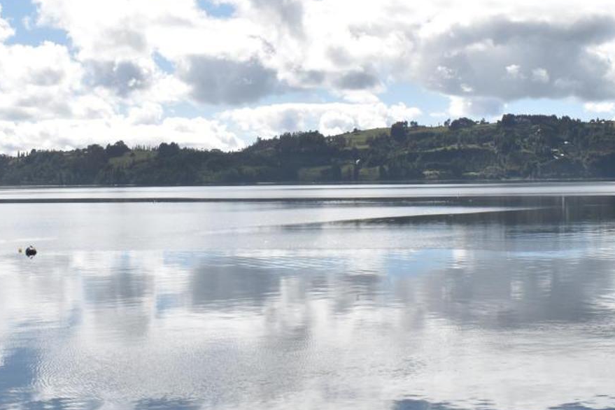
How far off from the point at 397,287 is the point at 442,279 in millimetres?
5811

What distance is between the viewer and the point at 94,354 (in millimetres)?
41857

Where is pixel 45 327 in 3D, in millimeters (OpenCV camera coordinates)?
(-13151, 6167, 49632)

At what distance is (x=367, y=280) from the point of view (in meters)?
70.0

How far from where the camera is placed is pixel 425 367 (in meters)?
38.5

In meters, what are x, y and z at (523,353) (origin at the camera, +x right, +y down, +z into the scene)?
(8.78, 6.04, 41.22)

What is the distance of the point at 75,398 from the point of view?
33.6 meters

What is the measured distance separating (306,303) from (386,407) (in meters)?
26.1

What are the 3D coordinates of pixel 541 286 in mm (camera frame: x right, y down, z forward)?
(15032, 5212, 64810)

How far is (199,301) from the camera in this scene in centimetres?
5942

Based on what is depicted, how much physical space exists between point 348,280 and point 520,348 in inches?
1104

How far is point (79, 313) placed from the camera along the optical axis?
180 feet

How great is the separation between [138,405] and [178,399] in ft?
4.93

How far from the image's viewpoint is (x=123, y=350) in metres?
42.8

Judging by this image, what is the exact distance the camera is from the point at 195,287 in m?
66.8

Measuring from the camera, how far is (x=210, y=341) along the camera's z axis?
44861 millimetres

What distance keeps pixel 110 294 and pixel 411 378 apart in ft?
104

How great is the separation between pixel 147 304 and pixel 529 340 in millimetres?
23974
